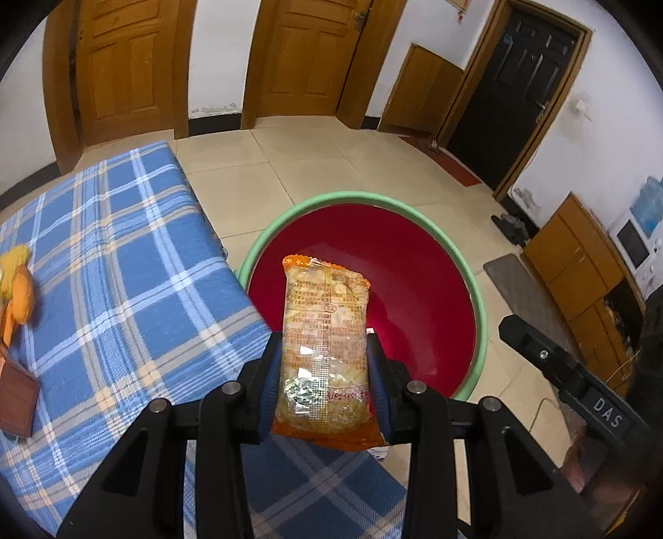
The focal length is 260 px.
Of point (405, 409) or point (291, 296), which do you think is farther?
point (291, 296)

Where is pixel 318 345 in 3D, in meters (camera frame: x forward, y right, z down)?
(0.101, -0.004, 0.029)

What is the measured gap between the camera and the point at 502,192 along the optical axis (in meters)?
1.73

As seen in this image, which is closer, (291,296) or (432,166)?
(291,296)

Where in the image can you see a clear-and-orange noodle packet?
(326, 297)

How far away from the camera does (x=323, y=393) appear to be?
0.09 m

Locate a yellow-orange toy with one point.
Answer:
(16,282)

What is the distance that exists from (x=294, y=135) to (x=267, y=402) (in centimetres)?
174.6

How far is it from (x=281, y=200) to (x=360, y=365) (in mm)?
1075

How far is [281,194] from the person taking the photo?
111.4 cm

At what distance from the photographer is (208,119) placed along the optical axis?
1.25 metres

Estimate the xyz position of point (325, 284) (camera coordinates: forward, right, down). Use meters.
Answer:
(0.118, -0.002, 0.004)

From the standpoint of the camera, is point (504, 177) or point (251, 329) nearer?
point (251, 329)

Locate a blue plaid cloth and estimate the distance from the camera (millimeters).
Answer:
(123, 268), 143 millimeters

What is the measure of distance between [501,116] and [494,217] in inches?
42.11

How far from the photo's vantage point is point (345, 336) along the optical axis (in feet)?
0.34

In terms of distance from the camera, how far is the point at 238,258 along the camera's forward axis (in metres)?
0.85

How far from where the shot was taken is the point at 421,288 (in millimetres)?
317

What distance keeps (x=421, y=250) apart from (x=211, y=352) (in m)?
0.25

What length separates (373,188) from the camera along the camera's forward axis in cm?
132.8
